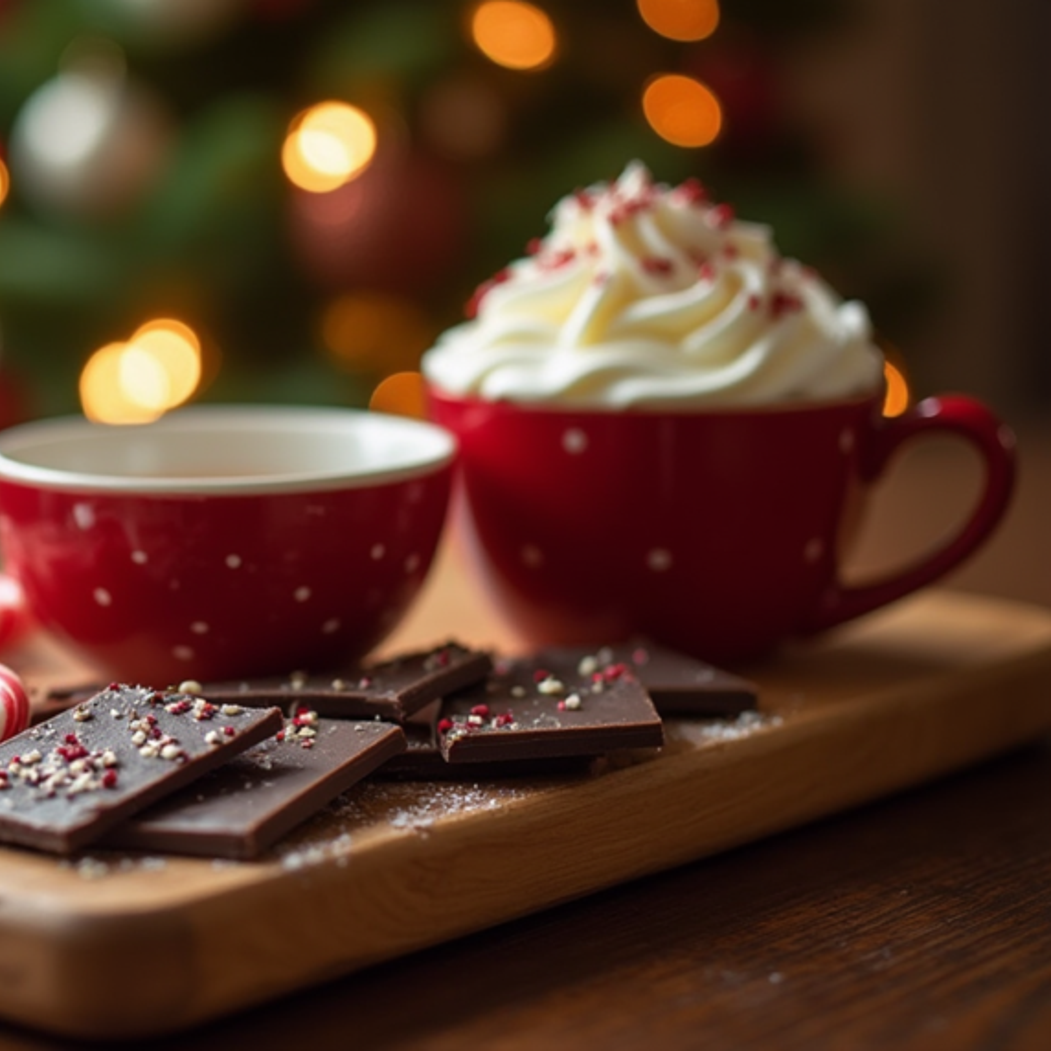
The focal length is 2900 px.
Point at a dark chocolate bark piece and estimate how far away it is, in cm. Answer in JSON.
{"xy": [87, 768], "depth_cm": 58.7}
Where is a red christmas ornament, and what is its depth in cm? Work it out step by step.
Pixel: (381, 226)
Opposite edges: (293, 247), (460, 206)
Size in pixels = √((460 - 293)² + (247 - 206)²) = 172 px
Real size ≈ 6.5 cm
Distance from the camera = focal length × real size / size in pixels = 2900 × 6.5 / 172 = 109.6 cm
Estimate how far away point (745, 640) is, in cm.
70.5
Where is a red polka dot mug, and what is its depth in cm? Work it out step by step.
Pixel: (695, 515)
Opposite edges: (458, 520), (1005, 498)
Size in pixels = √((1005 - 458)² + (520 - 498)²) = 547 px
Real size ≈ 13.2 cm
Distance from the camera = focal length × real size / size in pixels = 2900 × 13.2 / 547 = 70.0 cm
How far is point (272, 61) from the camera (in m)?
1.237
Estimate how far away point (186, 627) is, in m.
0.677
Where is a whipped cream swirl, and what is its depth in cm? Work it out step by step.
Pixel: (655, 313)
Opposite edges: (471, 309), (866, 316)
Size in pixels = √((866 - 471)² + (316 - 309)²) = 395 px
Real size ≈ 9.5 cm
Distance from the camera = focal length × real size / size in pixels = 2900 × 9.5 / 395 = 69.7 cm
